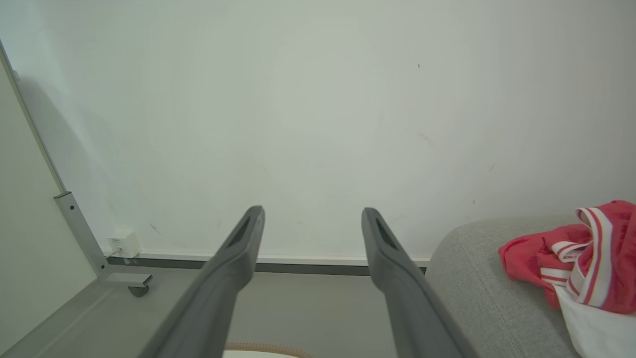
The image puts the point at <186, 268> at a depth of 90.8 centimetres.
Checking the point at <194, 333> against the point at <584, 92>, the farther from the camera turns out to be the point at <584, 92>.
The point at <212, 233> has a depth from the camera of 83.6 centimetres.
From the camera's viewpoint, the farther of the point at <531, 280> and the point at <316, 24> is the point at <316, 24>.
